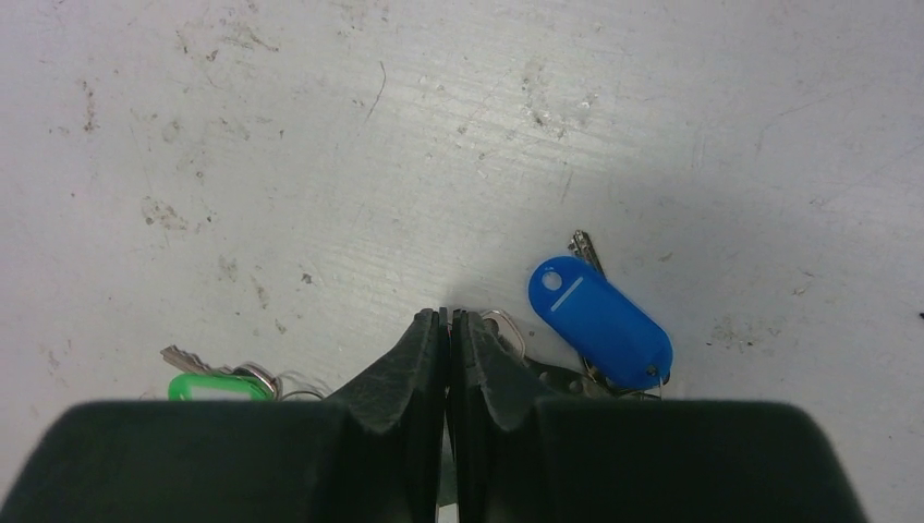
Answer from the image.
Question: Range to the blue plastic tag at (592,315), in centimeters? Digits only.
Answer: 14

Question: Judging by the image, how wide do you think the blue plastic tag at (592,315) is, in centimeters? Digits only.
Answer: 2

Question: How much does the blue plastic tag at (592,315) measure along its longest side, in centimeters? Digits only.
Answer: 5

